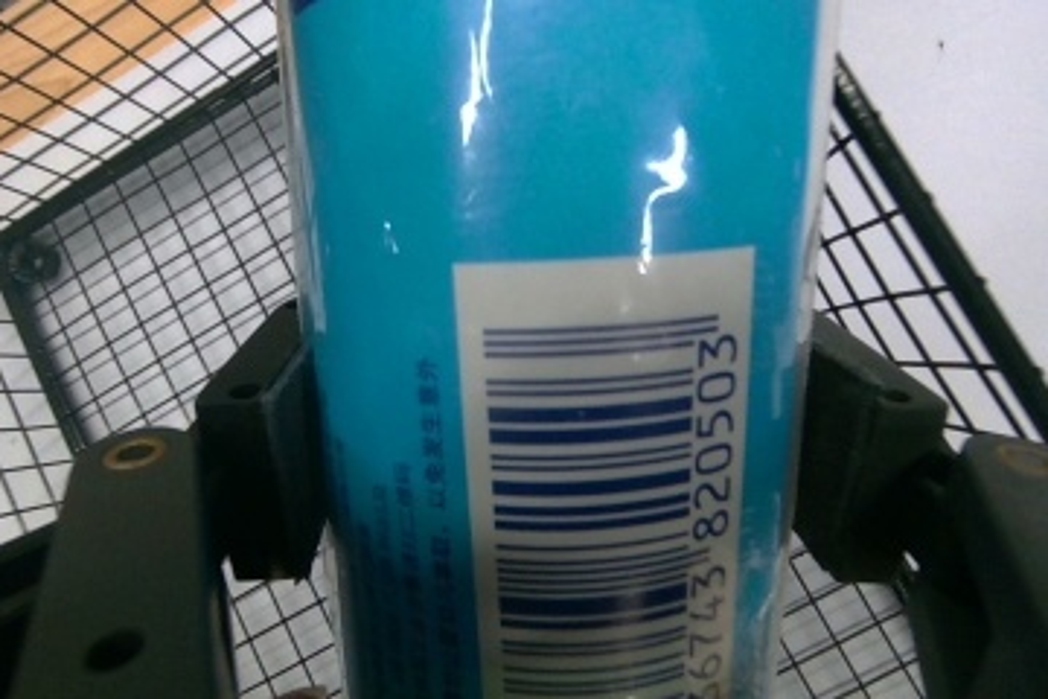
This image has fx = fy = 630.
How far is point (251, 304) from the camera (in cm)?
20.5
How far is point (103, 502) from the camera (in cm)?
6.4
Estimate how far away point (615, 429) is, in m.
0.062
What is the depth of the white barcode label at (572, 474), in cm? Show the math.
Real span ~ 2.9 cm
Edge pixels: (467, 474), (740, 474)
Span in the image = 740 - 467 = 273 px
Distance from the camera = focal length * real span / span in the image = 630 * 2.9 / 273 = 6.7 cm
